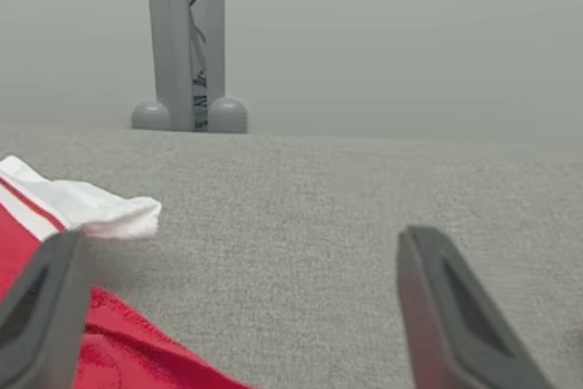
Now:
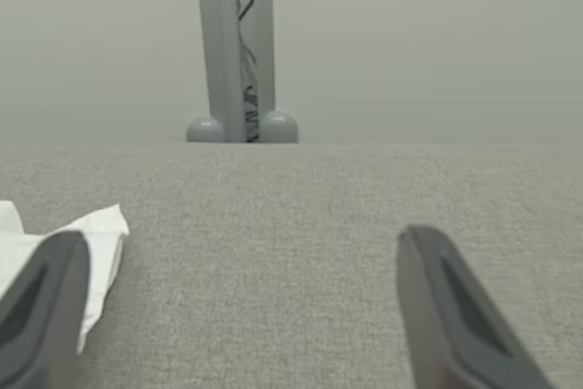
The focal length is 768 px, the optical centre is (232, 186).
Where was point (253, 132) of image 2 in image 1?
[201, 118]
